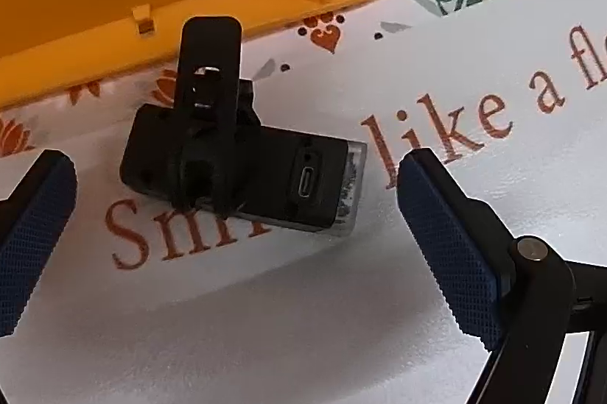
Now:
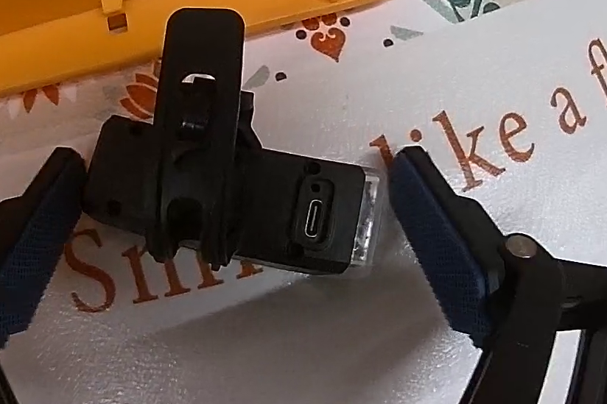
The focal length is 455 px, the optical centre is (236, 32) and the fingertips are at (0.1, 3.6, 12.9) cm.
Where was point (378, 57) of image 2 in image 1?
[369, 48]
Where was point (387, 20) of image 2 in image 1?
[378, 16]
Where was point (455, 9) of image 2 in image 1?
[440, 3]
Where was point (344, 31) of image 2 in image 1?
[339, 27]
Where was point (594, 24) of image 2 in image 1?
[576, 12]
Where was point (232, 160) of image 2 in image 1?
[233, 138]
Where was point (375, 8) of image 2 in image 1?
[366, 6]
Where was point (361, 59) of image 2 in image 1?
[354, 51]
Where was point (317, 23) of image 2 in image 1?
[315, 21]
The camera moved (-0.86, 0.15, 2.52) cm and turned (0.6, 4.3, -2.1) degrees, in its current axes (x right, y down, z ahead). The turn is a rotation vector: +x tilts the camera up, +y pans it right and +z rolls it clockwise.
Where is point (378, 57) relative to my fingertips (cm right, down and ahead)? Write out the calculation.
Same point in image 1: (369, 48)
Lens distortion: small
With the camera's turn undone = (369, 48) rotated by (-0.6, -4.3, 2.1) degrees = (332, 57)
Shift in x = 332 - 378 = -46 px
Pixels from centre = 332 - 236 = 96 px
Depth = (focal length * move right - pixels from centre * move ahead) / shift = (455 * (-0.86) - 96 * 2.52) / (-46) = (-391.3 - 241.92) / (-46) = -633.22 / (-46) = 13.8 cm
Right of the camera ~ 4.5 cm
Down from the camera ~ 0.8 cm
Offset = (right, down, depth) - fingertips = (4.5, 0.8, 13.8) - (0.1, 3.6, 12.9) = (4.4, -2.8, 0.9) cm
If I closed now, would that point be between the fingertips? no
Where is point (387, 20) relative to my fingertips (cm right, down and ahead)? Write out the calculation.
Same point in image 1: (378, 16)
Lens distortion: small
With the camera's turn undone = (378, 16) rotated by (-0.6, -4.3, 2.1) degrees = (342, 26)
Shift in x = 342 - 387 = -45 px
Pixels from centre = 342 - 236 = 106 px
Depth = (focal length * move right - pixels from centre * move ahead) / shift = (455 * (-0.86) - 106 * 2.52) / (-45) = (-391.3 - 267.12) / (-45) = -658.42 / (-45) = 14.6 cm
Right of the camera ~ 5.1 cm
Down from the camera ~ -0.4 cm
Offset = (right, down, depth) - fingertips = (5.1, -0.4, 14.6) - (0.1, 3.6, 12.9) = (5.0, -4.0, 1.7) cm
If I closed now, would that point be between the fingertips? no
